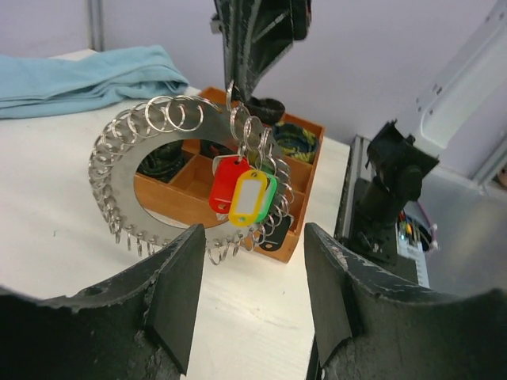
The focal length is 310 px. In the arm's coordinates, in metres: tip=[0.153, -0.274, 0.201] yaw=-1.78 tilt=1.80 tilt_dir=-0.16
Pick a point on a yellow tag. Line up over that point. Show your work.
Yellow tag: at (252, 182)
Spot straight below the gripper: below the image
Error right in the image ~ 0.002 m
Error up in the image ~ 0.059 m
Image right, in the arm's axes = (cos(yaw), sin(yaw)) = (cos(-1.78), sin(-1.78)) = (-0.208, -0.978)
Image up, in the arm's axes = (-sin(yaw), cos(yaw)) = (0.978, -0.208)
Move = error right * image right + error up * image up = 0.002 * (-0.208, -0.978) + 0.059 * (0.978, -0.208) = (0.057, -0.014) m
New position = tip + move = (0.153, -0.274) + (0.057, -0.014) = (0.210, -0.288) m
Length of the move = sqrt(0.057**2 + (-0.014)**2) = 0.059 m
Lined up before the move (within 0.02 m)? 0.059 >= 0.02, so no
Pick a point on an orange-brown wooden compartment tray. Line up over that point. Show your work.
Orange-brown wooden compartment tray: at (180, 199)
Spot straight below the gripper: below the image
Error right in the image ~ -0.063 m
Error up in the image ~ 0.189 m
Image right, in the arm's axes = (cos(yaw), sin(yaw)) = (cos(-1.78), sin(-1.78)) = (-0.208, -0.978)
Image up, in the arm's axes = (-sin(yaw), cos(yaw)) = (0.978, -0.208)
Move = error right * image right + error up * image up = -0.063 * (-0.208, -0.978) + 0.189 * (0.978, -0.208) = (0.198, 0.022) m
New position = tip + move = (0.153, -0.274) + (0.198, 0.022) = (0.351, -0.252) m
Length of the move = sqrt(0.198**2 + 0.022**2) = 0.199 m
Lined up before the move (within 0.02 m)? 0.199 >= 0.02, so no
